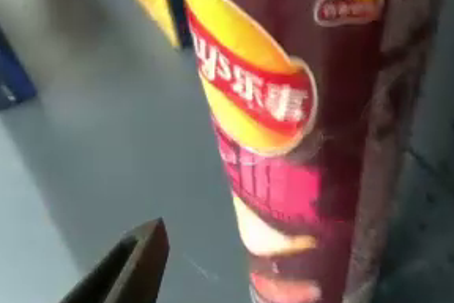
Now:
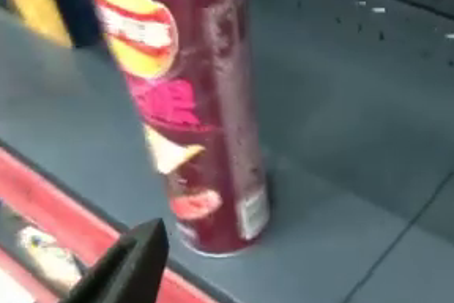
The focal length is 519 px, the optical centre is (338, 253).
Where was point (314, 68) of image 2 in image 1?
hidden
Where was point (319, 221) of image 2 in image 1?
out of view
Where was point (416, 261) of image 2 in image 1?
out of view
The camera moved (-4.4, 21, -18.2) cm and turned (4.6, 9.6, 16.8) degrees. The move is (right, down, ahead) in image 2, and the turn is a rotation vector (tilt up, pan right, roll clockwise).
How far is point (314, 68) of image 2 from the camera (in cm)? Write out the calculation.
Match in image 1: hidden, so can't triangulate
Estimated depth ≈ 47.1 cm
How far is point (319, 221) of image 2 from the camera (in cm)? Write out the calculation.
Match in image 1: out of view, so can't triangulate
Estimated depth ≈ 36.3 cm
